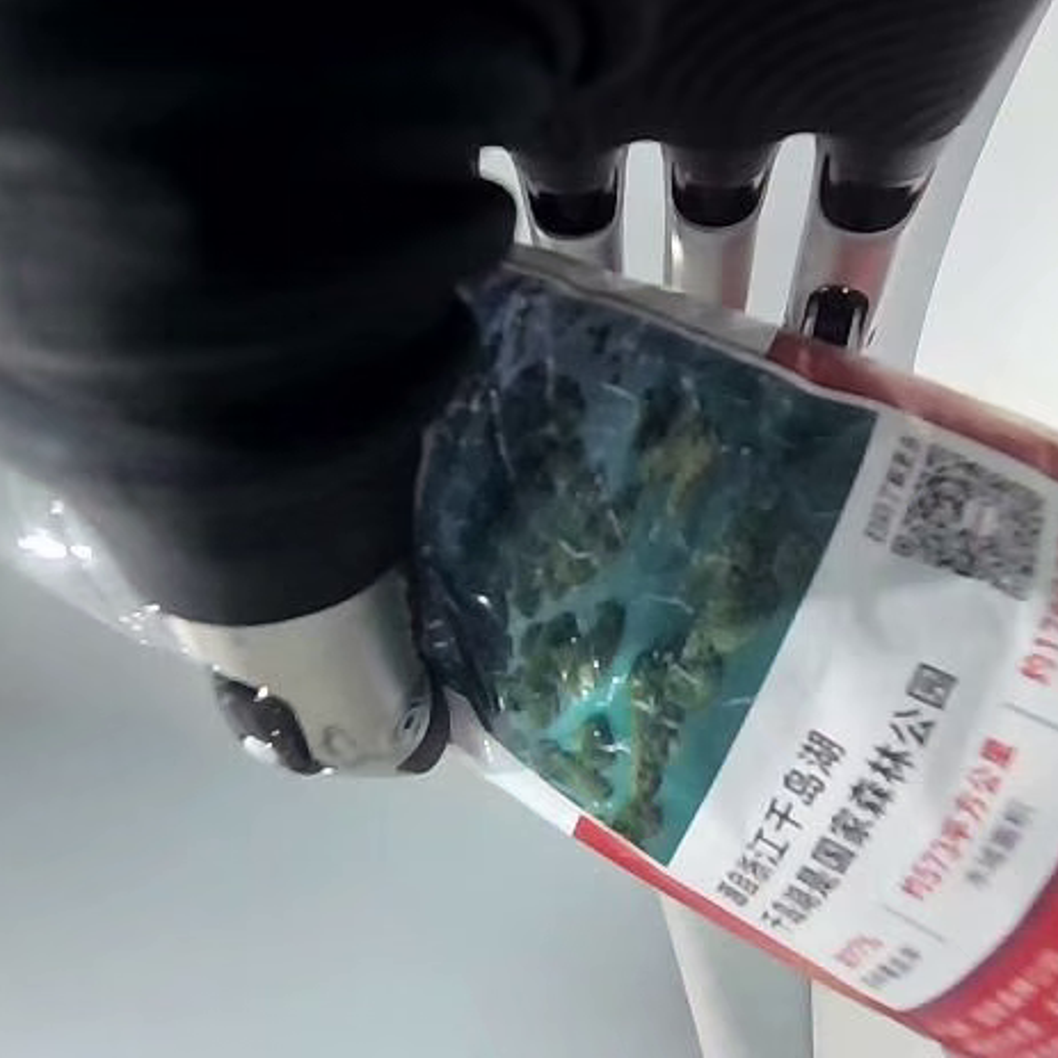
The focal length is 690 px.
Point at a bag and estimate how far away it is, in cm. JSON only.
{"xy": [940, 698], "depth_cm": 6.7}
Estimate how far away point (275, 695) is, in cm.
7.2
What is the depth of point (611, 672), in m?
0.074
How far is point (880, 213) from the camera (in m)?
0.104
